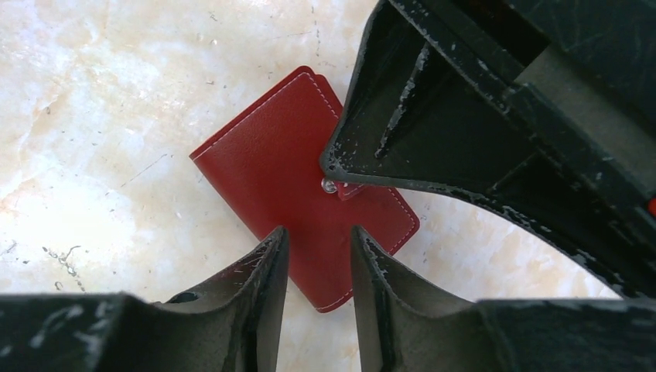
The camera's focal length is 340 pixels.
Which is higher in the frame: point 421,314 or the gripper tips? The gripper tips.
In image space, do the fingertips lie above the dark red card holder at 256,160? No.
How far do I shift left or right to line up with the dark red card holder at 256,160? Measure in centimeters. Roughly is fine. Left by 3 cm.
